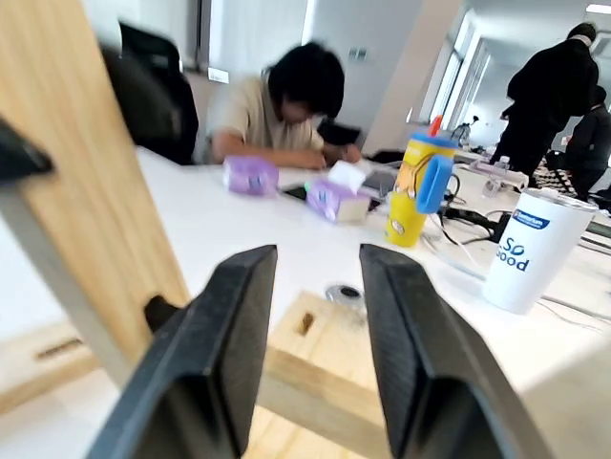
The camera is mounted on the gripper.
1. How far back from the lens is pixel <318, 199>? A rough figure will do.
Close to 66 centimetres.
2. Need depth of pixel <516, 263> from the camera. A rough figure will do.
Pixel <516, 263> sits about 41 centimetres away.
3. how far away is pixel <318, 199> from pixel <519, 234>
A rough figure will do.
About 38 centimetres apart.
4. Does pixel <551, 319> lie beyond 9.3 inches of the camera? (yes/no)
Yes
